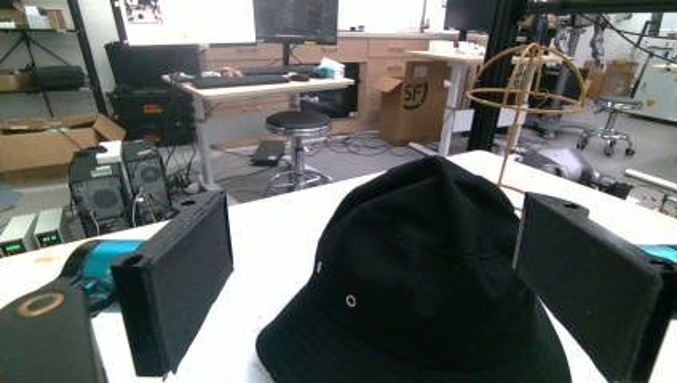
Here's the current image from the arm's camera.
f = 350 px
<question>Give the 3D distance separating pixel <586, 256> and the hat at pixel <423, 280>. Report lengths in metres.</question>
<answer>0.173 metres</answer>
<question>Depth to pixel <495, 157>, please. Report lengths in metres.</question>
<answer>0.808 metres</answer>
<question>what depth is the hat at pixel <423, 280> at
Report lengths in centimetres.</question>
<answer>23.8 centimetres</answer>
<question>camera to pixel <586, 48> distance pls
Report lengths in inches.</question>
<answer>137.0 inches</answer>
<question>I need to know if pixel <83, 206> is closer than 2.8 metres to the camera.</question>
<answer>yes</answer>
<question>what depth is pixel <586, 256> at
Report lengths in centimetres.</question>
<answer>7.2 centimetres</answer>
